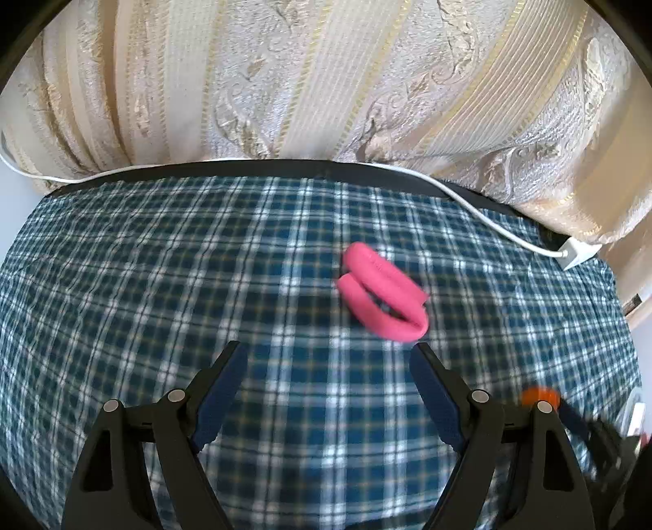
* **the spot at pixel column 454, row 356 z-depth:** 6.4in.
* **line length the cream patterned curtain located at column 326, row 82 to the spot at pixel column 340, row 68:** 0.8in.
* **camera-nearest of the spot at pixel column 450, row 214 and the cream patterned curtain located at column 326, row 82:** The cream patterned curtain located at column 326, row 82.
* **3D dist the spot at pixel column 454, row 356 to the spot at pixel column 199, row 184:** 11.9in.
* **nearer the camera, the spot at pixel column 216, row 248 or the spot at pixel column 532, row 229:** The spot at pixel column 216, row 248.
